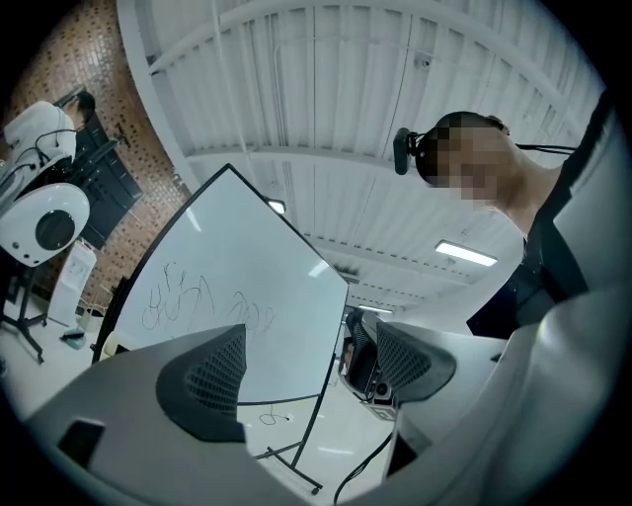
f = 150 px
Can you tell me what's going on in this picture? A fisheye view from a gripper shows a room with a whiteboard on a stand, a person wearing a head-mounted device, robot-like white equipment and a brick wall under a white ribbed ceiling.
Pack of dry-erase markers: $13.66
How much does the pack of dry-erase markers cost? $13.66
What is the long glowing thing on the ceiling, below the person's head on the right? A ceiling light
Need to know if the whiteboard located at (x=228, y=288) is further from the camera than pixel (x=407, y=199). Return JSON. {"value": false}
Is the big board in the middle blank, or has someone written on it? Someone has scribbled on it.
